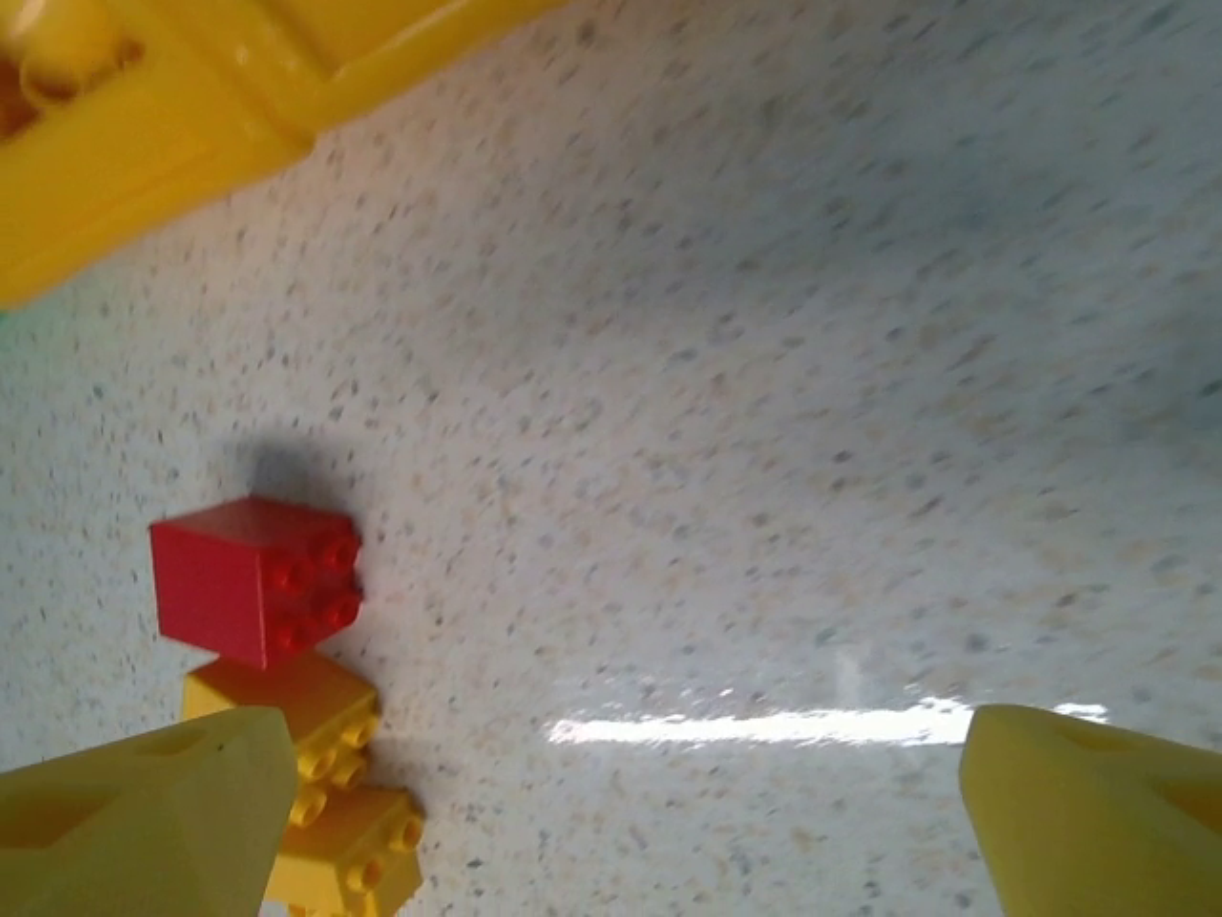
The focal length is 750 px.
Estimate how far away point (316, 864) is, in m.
0.189
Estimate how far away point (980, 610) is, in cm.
14.3
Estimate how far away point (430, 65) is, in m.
0.135
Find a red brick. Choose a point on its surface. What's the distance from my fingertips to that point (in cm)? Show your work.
Where the fingertips would meet: at (624, 743), depth: about 9.3 cm
Red brick: at (258, 579), depth: about 17.6 cm
Forward = object depth - fingertip depth = 17.6 - 9.3 = 8.3 cm
Right of the fingertips: about -8.6 cm
Down from the fingertips: about -0.8 cm
Total distance = sqrt(forward^2 + right^2 + down^2) = sqrt(8.3^2 + (-8.6)^2 + (-0.8)^2) = 12.0 cm
